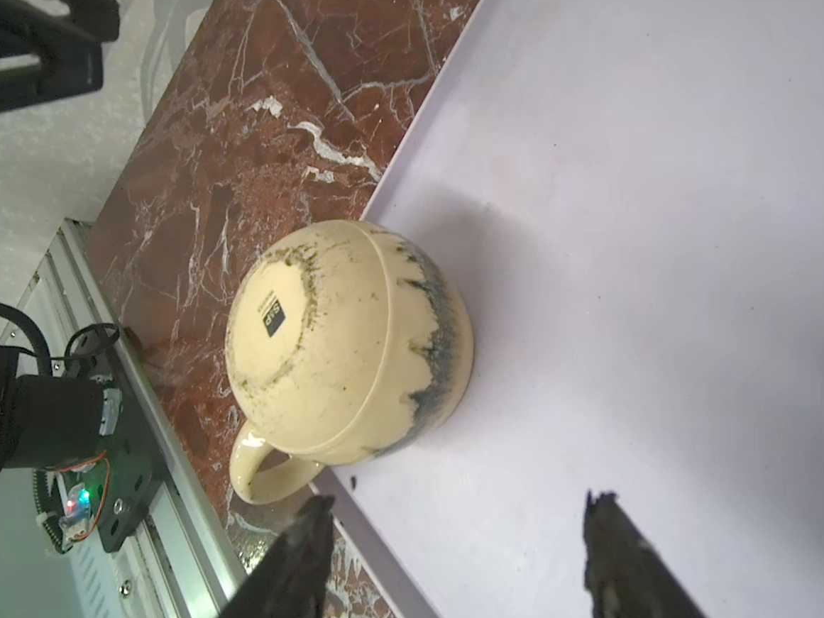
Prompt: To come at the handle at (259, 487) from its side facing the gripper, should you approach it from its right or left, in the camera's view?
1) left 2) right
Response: 2

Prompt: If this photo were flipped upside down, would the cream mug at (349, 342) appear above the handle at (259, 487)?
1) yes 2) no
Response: 2

